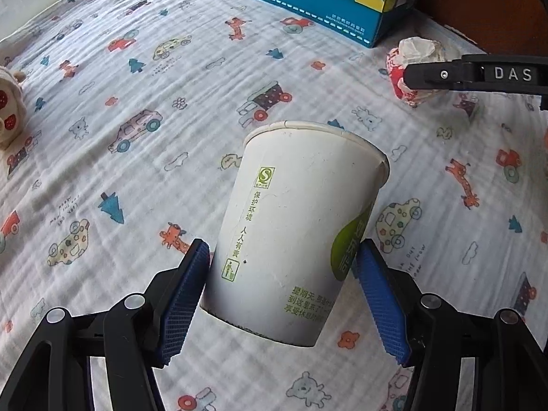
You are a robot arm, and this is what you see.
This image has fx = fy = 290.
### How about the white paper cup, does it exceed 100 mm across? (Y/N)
N

